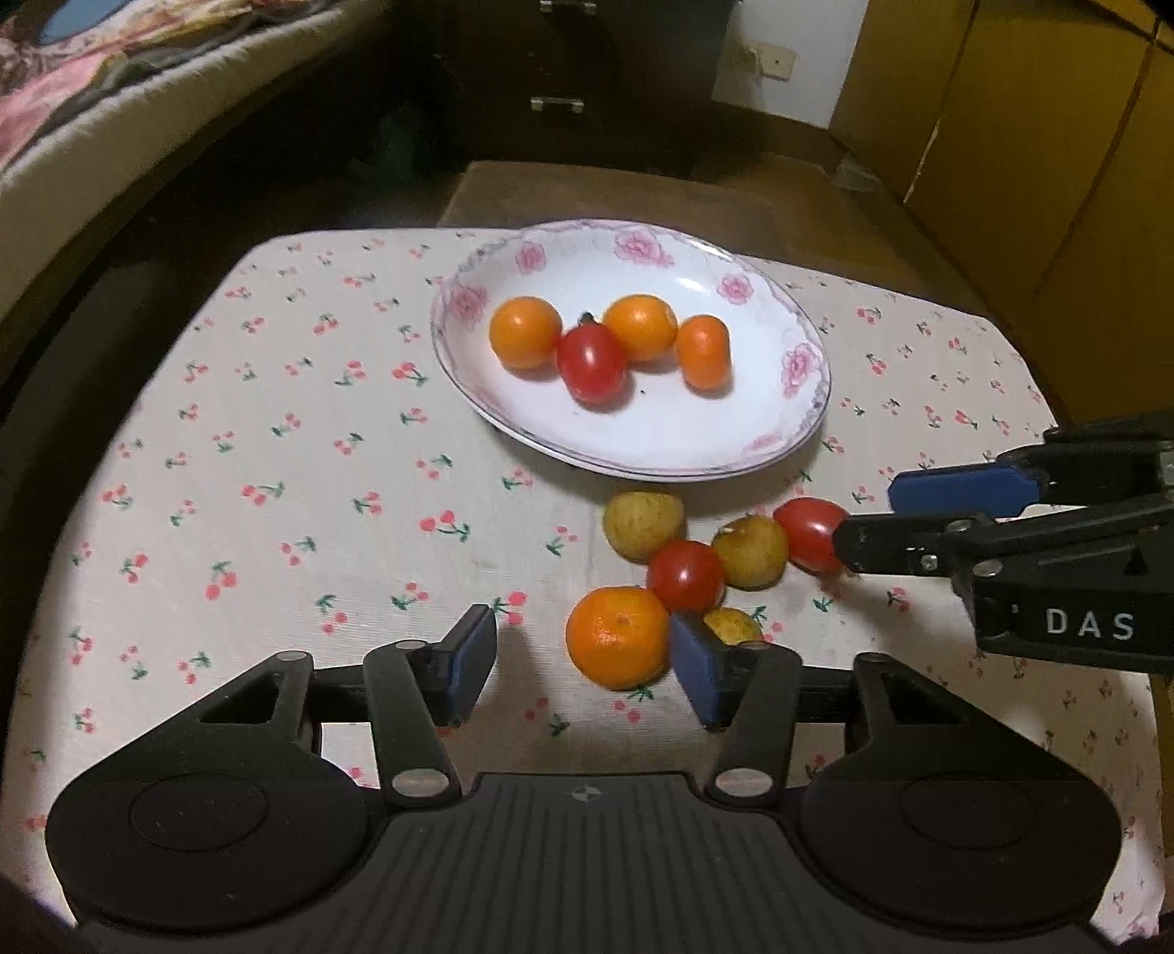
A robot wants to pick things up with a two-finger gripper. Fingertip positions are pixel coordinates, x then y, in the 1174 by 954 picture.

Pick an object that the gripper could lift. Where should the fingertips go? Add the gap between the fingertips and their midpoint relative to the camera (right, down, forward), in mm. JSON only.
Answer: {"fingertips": [[484, 331], [643, 398]], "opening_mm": 82, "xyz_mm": [-11, -60, 243]}

